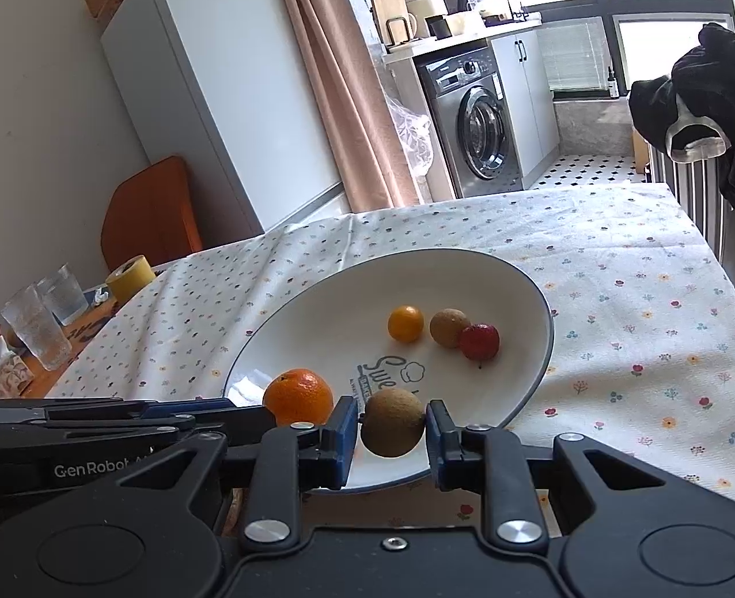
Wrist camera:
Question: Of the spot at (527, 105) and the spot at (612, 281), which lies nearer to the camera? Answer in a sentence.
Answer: In the depth comparison of the spot at (527, 105) and the spot at (612, 281), the closer one is the spot at (612, 281).

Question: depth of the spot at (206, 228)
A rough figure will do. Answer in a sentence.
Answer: The spot at (206, 228) has a depth from the camera of 4 ft.

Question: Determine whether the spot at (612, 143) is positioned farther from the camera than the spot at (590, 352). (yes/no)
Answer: Yes

